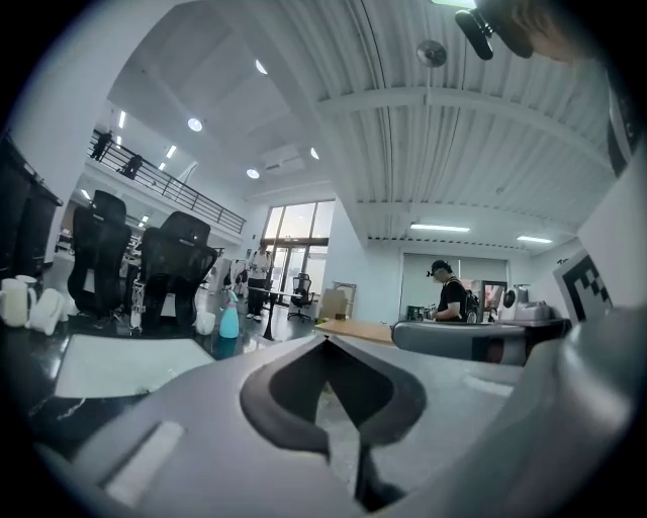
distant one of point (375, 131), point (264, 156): point (264, 156)
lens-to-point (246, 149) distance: 15 ft
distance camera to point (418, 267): 13 ft
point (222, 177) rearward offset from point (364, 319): 3 ft
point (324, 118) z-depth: 4 ft
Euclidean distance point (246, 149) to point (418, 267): 23 ft
